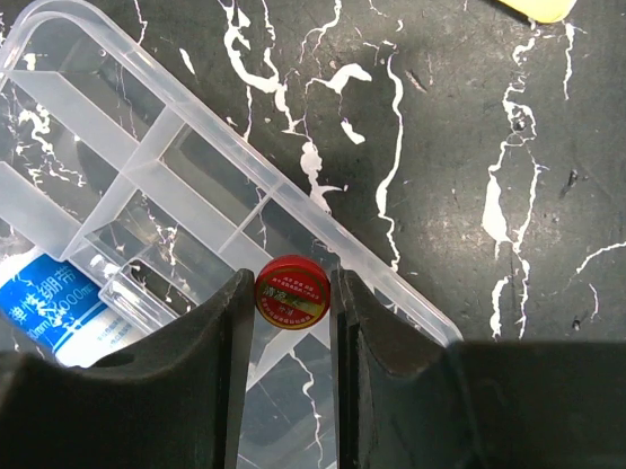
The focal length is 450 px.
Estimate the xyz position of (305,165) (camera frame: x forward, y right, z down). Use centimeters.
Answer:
(17.6, -0.3, -2.8)

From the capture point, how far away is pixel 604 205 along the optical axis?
6.53 inches

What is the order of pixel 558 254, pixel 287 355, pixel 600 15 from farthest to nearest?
pixel 287 355, pixel 558 254, pixel 600 15

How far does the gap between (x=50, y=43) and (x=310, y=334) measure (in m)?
0.161

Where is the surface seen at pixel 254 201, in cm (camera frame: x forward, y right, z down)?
(18.3, -2.4, -1.4)

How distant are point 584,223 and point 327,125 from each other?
10.6cm

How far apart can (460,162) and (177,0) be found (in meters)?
0.122

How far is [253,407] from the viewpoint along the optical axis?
21.7 cm

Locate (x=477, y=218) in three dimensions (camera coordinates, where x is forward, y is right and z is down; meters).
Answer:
(0.174, 0.065, -0.006)

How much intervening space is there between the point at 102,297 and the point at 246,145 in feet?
0.274

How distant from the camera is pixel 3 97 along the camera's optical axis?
183 millimetres

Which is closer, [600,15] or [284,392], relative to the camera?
[600,15]

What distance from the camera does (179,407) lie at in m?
0.055

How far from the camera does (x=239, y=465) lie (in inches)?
3.95

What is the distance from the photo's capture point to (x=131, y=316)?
0.581 ft

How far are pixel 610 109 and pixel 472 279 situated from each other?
8.0 cm

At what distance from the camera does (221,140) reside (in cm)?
15.2

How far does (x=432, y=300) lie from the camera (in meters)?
0.187

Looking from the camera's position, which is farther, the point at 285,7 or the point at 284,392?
the point at 284,392

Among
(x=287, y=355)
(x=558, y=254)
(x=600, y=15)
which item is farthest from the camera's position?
(x=287, y=355)

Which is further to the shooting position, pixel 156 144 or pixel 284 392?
pixel 284 392

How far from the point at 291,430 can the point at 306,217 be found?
11.0cm

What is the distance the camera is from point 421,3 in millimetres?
153
